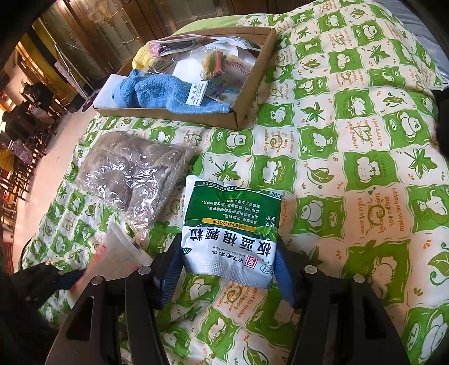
Input: Suppose the image were accidentally flipped left-to-right. On which side of centre would the plastic-wrapped grey plush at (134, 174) then be, right or left?
Output: right
Input: Suppose another picture is butted against this photo's left edge. Is the plastic-wrapped grey plush nearer that shared border than the opposite edge?
Output: yes
